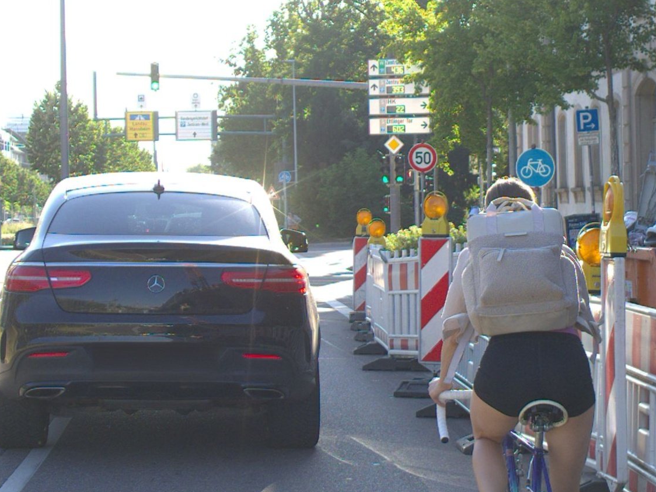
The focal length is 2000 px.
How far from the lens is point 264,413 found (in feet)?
40.1

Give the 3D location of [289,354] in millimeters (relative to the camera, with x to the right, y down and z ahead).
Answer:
(-215, 609, 11322)

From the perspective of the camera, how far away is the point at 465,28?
39.3 metres

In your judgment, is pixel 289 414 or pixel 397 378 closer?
pixel 289 414

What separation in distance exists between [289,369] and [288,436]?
0.84 m

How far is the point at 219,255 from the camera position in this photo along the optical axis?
11.3 meters

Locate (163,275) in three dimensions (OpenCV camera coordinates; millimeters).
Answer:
(-925, 161, 11214)

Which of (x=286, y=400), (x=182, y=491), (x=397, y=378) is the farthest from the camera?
(x=397, y=378)

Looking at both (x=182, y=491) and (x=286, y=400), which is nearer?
(x=182, y=491)

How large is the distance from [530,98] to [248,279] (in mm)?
27601

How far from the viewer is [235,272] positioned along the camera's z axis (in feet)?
37.0

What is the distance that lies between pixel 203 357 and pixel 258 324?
0.37 m

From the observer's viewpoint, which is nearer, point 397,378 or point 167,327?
point 167,327

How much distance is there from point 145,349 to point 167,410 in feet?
2.36

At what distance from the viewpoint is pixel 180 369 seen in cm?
1124

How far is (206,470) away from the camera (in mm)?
11554

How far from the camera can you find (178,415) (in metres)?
11.7

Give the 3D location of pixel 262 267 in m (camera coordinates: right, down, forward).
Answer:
(-0.37, 0.12, 11.38)

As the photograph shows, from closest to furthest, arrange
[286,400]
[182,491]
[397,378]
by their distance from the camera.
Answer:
[182,491] < [286,400] < [397,378]

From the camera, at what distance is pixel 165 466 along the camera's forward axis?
11.7 meters

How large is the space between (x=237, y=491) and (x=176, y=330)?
109 centimetres

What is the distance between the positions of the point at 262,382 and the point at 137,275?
94cm

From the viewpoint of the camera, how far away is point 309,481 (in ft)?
36.7
